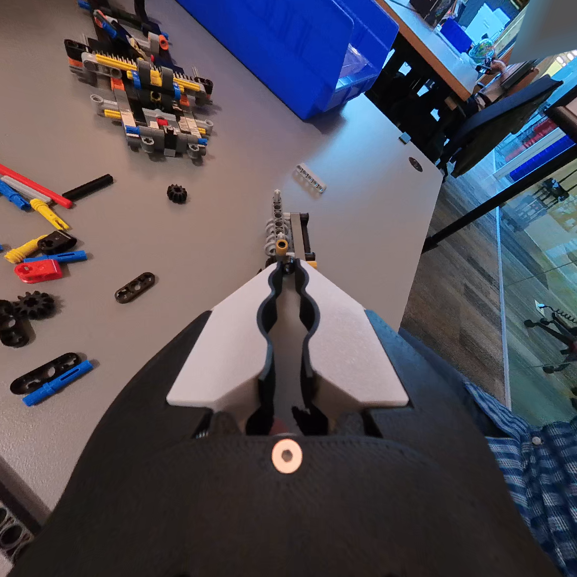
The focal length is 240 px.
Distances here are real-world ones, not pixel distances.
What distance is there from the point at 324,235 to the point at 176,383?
20.0 centimetres

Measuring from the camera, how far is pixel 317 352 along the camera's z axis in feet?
0.252

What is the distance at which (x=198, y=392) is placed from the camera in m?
0.065

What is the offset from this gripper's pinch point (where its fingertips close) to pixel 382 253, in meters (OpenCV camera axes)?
(0.105, -0.024, 0.121)

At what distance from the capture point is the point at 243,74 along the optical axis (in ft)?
0.984

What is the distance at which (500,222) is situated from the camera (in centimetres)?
312.8

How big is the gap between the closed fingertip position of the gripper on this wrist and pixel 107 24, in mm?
240

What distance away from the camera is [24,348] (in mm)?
109

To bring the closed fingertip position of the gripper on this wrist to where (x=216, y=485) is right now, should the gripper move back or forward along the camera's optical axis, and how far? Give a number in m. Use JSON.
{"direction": "back", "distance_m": 0.107}

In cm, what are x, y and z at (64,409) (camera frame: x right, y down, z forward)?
(-9.9, 5.3, 10.7)

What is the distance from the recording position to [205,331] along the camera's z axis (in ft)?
0.277

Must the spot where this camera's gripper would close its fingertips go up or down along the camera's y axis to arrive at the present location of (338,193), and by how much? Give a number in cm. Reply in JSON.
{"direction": "up", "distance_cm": 9.5}

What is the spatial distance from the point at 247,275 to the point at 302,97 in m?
0.256

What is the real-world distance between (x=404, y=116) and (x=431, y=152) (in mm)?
295

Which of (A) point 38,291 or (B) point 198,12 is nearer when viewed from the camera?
(A) point 38,291

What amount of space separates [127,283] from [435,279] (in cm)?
204.0

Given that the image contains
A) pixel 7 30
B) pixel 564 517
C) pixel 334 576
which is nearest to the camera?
pixel 334 576

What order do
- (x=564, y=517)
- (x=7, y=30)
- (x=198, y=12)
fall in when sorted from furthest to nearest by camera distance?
(x=198, y=12), (x=564, y=517), (x=7, y=30)

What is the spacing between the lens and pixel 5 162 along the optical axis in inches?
5.42

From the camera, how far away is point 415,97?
5.401 ft

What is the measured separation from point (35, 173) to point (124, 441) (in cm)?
17.4

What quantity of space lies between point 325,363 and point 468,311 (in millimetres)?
2202

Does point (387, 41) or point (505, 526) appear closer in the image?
point (505, 526)

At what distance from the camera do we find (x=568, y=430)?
29.4 cm

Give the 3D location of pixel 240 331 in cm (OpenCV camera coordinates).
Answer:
(-1.7, 1.5, 8.5)

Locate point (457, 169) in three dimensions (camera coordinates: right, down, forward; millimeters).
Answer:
(1715, -1209, 2456)

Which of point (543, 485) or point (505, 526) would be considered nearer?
point (505, 526)
